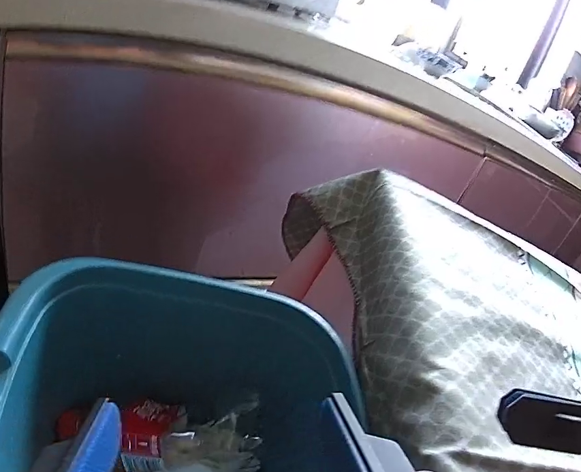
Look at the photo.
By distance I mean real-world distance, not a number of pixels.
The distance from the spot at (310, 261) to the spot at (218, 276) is 22.7 centimeters.
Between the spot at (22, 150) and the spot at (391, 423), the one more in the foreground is the spot at (391, 423).
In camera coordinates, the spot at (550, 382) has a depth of 22.7 centimeters.
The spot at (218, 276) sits 60.3 centimeters from the camera.
